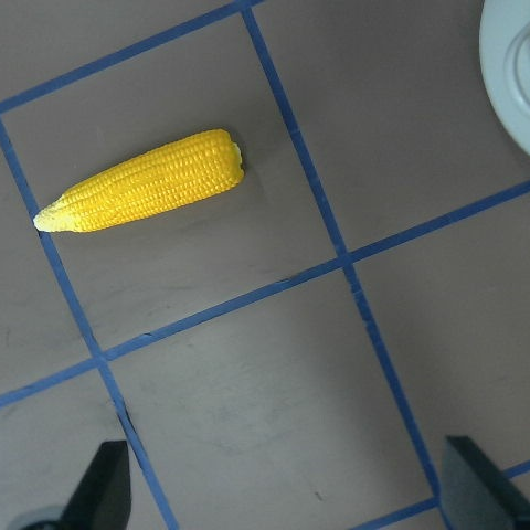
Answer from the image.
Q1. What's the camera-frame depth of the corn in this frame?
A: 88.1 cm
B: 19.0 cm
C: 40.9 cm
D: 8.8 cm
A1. C

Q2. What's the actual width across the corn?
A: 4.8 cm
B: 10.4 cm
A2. A

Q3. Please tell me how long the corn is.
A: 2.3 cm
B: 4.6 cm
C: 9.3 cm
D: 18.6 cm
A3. D

